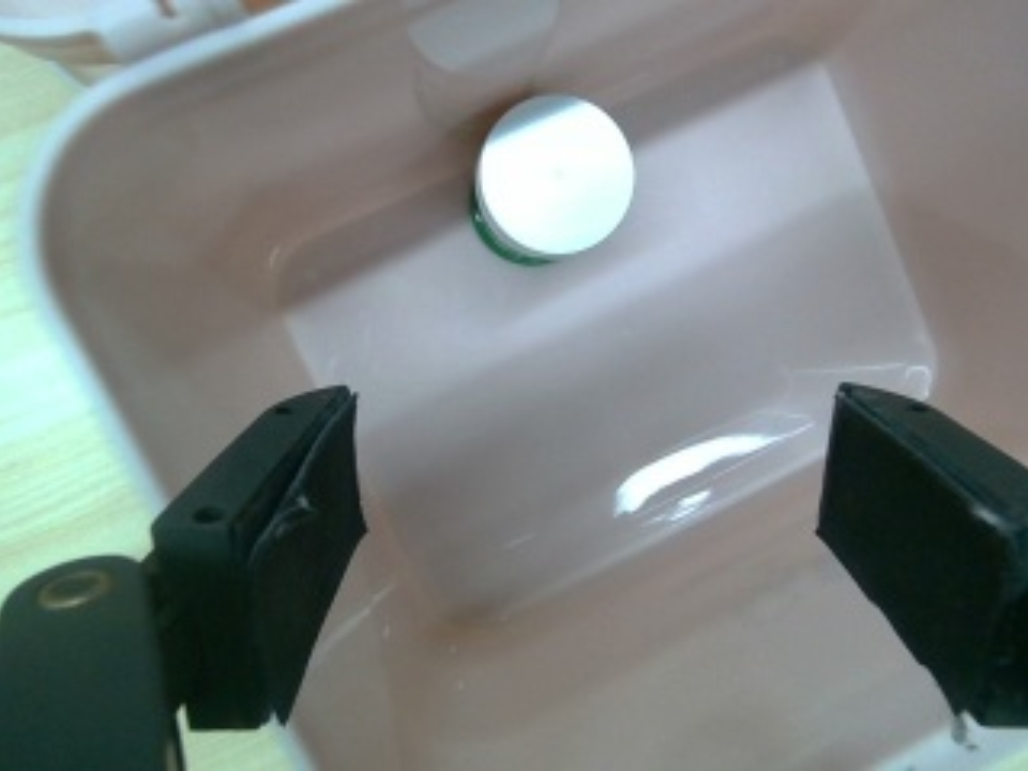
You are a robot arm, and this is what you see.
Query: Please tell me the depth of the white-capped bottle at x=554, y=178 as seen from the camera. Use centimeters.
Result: 17.7 centimeters.
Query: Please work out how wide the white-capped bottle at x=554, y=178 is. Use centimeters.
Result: 4.1 centimeters.
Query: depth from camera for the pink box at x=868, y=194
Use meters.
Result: 0.246 meters.
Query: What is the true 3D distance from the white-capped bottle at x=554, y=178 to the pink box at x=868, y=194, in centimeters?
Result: 13.4 centimeters.
